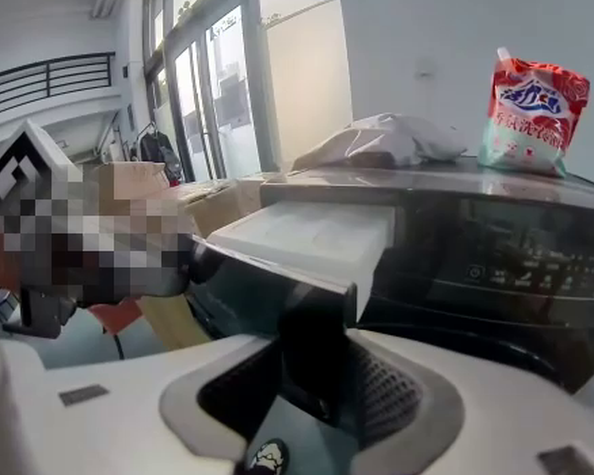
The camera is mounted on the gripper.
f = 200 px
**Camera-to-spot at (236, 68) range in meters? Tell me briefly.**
About 1.56 m from the camera.

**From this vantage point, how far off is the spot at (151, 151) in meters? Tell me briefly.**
2.15 m, roughly.

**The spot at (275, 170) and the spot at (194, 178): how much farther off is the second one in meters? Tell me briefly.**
My estimate is 0.85 m.

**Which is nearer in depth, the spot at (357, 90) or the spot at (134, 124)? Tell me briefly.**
The spot at (357, 90) is in front.

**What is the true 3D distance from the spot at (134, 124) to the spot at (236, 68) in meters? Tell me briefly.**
Around 2.41 m, point to point.

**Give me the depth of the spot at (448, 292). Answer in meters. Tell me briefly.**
0.18 m from the camera.

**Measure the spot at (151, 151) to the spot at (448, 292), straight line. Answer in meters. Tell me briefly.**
That's roughly 3.01 m.

